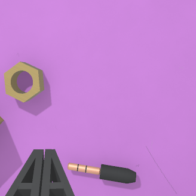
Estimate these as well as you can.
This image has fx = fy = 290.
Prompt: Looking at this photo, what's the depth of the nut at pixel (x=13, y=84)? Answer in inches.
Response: 10.2 inches.

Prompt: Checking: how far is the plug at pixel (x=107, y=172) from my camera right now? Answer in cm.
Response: 26.0 centimetres.

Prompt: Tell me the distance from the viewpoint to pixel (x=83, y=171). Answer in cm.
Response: 26.5 centimetres.

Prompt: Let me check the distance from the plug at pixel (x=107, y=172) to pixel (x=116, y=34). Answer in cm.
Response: 12.3 centimetres.

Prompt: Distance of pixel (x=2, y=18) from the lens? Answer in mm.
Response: 266 millimetres.

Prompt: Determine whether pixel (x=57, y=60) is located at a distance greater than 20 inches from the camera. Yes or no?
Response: No.

